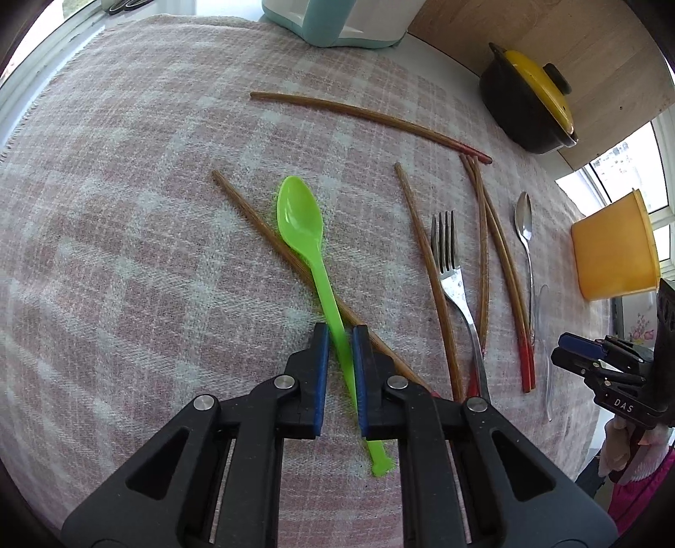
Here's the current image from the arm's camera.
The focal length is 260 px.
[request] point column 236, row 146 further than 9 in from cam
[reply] No.
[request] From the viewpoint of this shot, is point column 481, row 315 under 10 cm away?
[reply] No.
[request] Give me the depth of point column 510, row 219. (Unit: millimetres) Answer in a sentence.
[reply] The camera sees point column 510, row 219 at a depth of 204 mm.
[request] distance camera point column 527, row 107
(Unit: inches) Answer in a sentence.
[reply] Seen from the camera, point column 527, row 107 lies at a depth of 7.9 in.
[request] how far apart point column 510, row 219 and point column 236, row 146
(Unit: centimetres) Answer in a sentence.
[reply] The straight-line distance between point column 510, row 219 and point column 236, row 146 is 23.5 cm.
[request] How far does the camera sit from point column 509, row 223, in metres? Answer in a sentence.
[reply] The camera is separated from point column 509, row 223 by 0.202 m.
